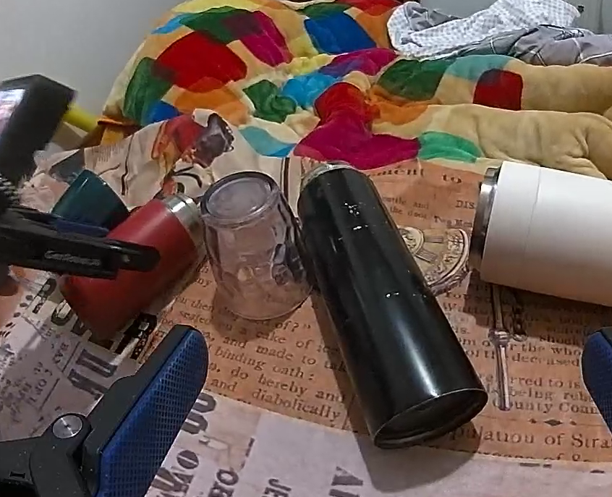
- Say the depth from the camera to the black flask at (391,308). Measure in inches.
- approx. 9.1 in
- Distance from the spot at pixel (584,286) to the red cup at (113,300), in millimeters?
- approx. 319 mm
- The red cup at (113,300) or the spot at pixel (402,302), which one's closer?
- the spot at pixel (402,302)
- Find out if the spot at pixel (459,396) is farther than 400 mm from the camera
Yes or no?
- no
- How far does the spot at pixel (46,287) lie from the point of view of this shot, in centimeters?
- approx. 38.6 cm
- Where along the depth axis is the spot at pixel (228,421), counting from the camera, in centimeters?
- approx. 26.5 cm
